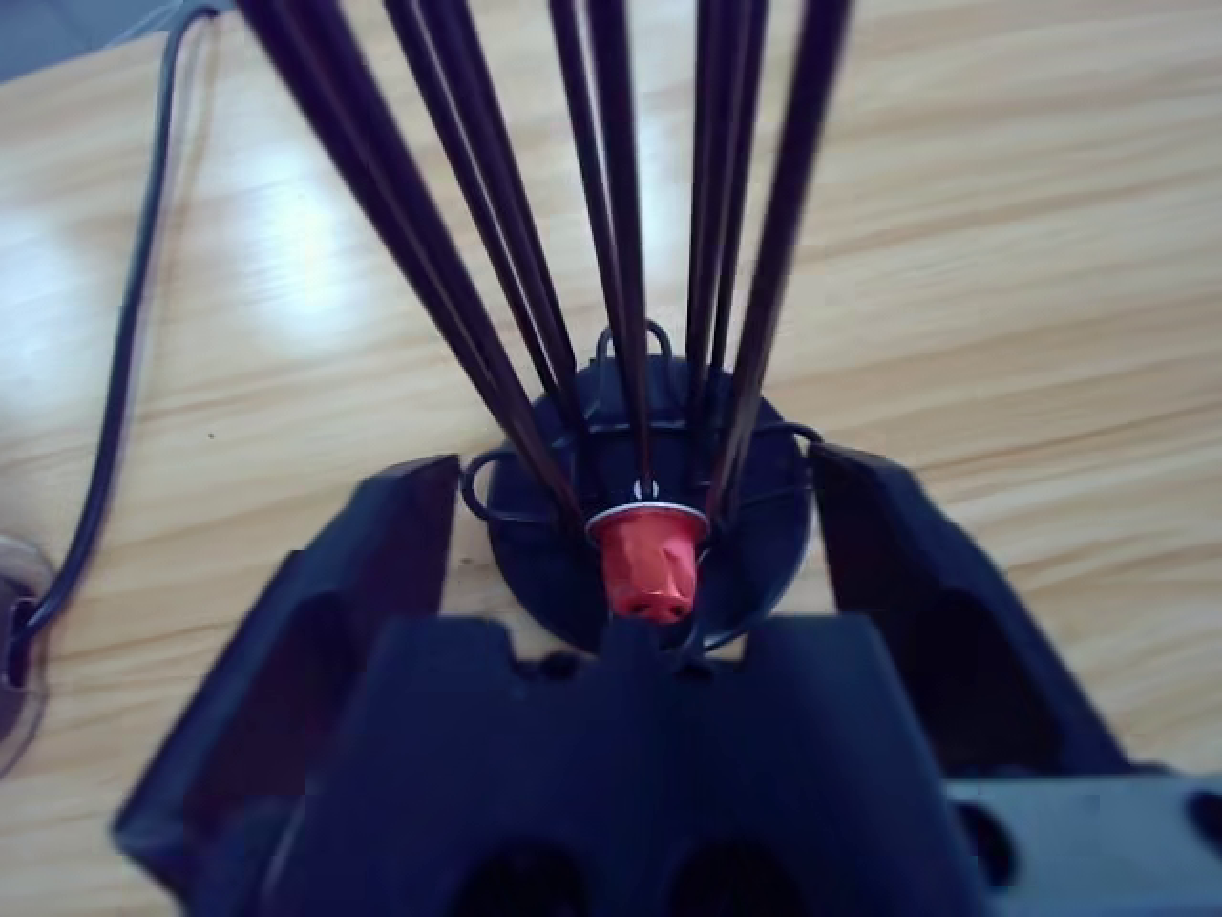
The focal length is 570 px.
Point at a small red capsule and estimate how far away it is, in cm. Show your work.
Position in the image: (644, 558)
Opposite edges: (599, 552), (697, 568)
Span in pixels = sqrt((697 - 599)^2 + (568 - 552)^2) = 99 px
Real span ≈ 2.7 cm
Depth = focal length * real span / span in pixels = 570 * 2.7 / 99 = 15.5 cm
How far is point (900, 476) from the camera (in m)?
0.097
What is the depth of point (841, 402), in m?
0.208
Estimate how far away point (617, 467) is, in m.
0.191
